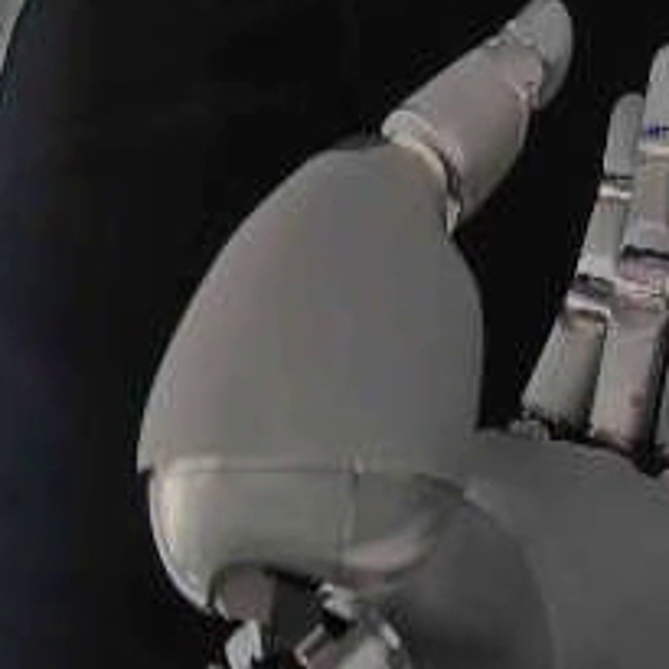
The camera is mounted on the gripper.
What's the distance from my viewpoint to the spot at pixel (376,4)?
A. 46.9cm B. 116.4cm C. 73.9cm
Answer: C.
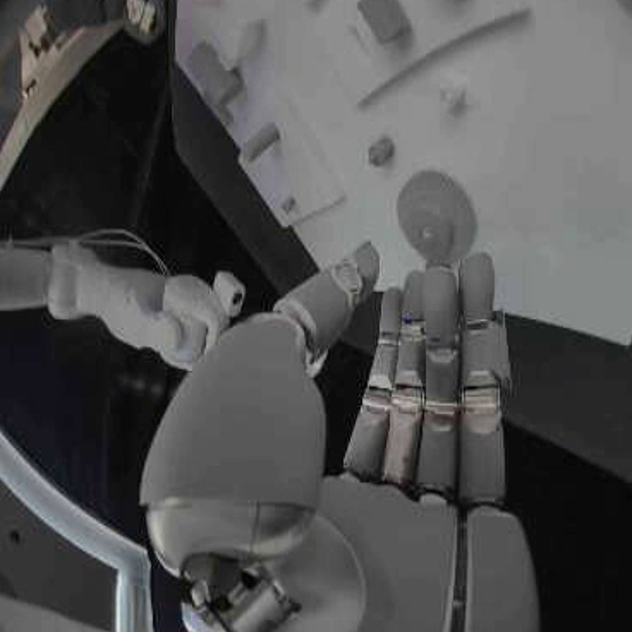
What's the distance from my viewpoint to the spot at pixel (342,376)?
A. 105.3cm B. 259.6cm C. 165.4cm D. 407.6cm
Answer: A.
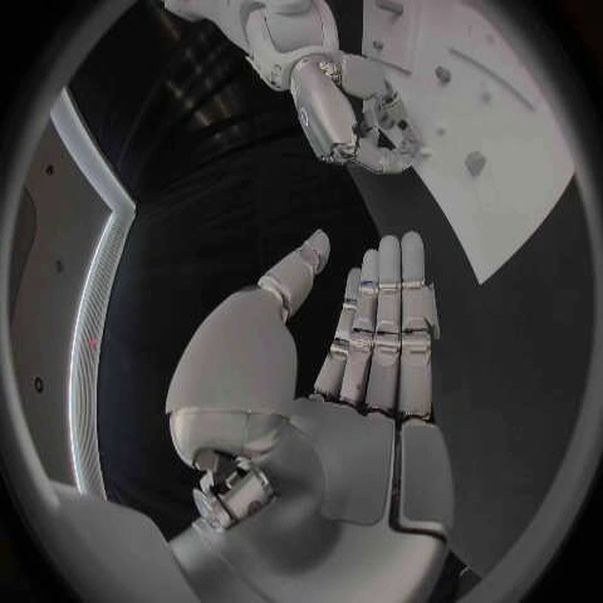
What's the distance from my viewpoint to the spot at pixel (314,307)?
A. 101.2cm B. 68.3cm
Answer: B.
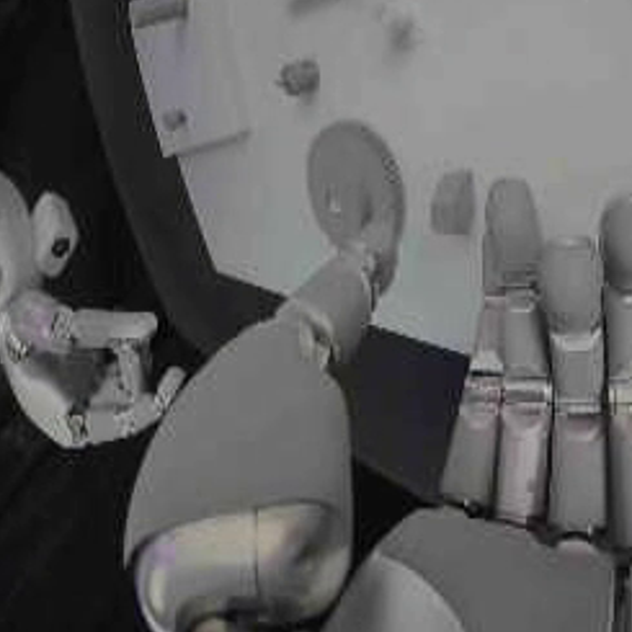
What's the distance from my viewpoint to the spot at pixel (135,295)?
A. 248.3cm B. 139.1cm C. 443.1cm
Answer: B.
